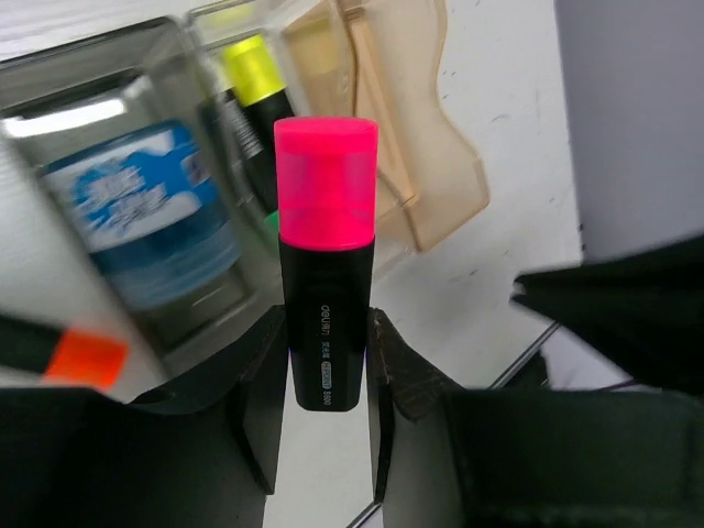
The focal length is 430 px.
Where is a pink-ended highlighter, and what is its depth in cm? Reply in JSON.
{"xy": [326, 154], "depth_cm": 10.7}
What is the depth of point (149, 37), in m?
0.174
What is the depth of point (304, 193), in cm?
11.4
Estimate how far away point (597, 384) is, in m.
0.628
